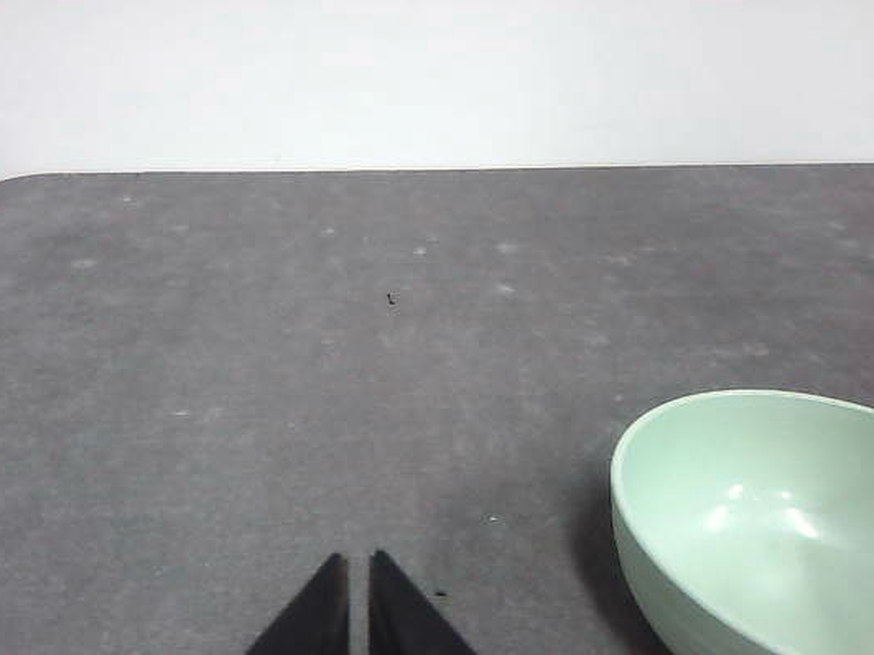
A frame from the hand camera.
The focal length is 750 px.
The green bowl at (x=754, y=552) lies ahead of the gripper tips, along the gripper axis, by 142 mm.
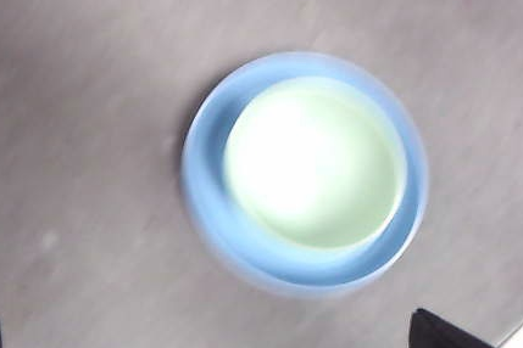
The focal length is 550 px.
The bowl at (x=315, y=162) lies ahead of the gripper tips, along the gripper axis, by 344 mm.
